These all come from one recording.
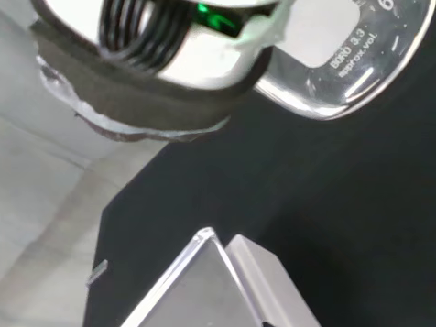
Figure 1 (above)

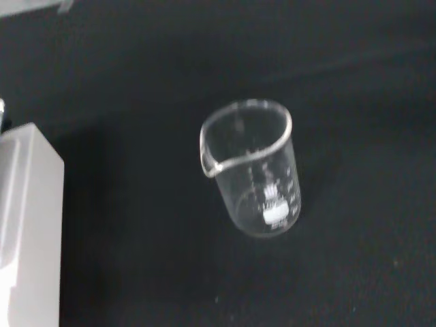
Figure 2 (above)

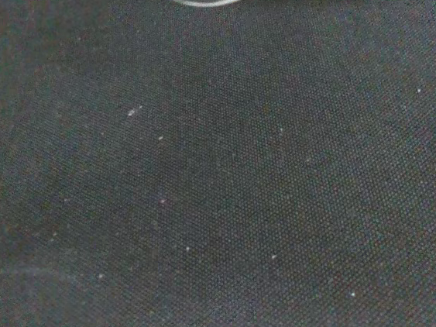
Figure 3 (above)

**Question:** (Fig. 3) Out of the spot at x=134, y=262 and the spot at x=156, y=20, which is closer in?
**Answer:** Comparing how far the spot at x=134, y=262 and the spot at x=156, y=20 are from the camera, the nearer is the spot at x=134, y=262.

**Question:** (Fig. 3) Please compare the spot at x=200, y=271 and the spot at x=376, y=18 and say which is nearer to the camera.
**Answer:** Between the spot at x=200, y=271 and the spot at x=376, y=18, the one that comes first in depth is the spot at x=200, y=271.

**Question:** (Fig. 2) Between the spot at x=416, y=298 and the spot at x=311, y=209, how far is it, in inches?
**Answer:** The Euclidean distance from the spot at x=311, y=209 to the spot at x=416, y=298 measures 3.2 in.

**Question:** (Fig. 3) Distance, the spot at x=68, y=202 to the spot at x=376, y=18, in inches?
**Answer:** The distance from the spot at x=68, y=202 to the spot at x=376, y=18 is 3.9 in.

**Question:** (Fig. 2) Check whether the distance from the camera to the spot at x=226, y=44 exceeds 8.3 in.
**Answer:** yes

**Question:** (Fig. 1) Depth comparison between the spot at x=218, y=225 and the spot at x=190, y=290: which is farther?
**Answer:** Comparing how far the spot at x=218, y=225 and the spot at x=190, y=290 are from the camera, the farther is the spot at x=218, y=225.

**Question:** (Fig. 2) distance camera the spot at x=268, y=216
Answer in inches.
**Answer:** The picture puts the spot at x=268, y=216 at a depth of 10.0 in.

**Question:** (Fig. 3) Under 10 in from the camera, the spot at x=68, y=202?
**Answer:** yes

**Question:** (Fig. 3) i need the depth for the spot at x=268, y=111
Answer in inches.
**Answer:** The distance from the camera to the spot at x=268, y=111 is 5.0 in.

